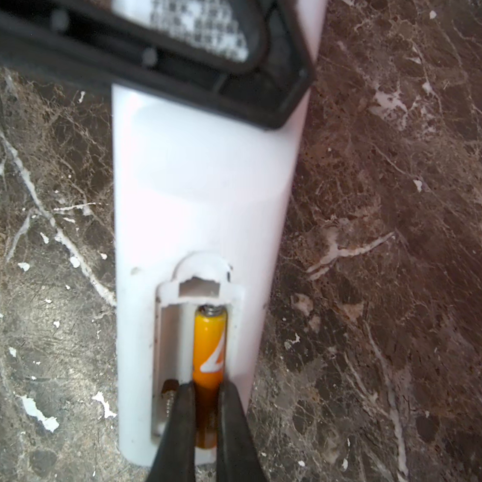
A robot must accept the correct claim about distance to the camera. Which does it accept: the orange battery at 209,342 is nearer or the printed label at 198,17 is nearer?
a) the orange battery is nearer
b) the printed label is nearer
b)

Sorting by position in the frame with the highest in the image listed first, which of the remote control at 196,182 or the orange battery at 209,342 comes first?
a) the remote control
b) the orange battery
a)

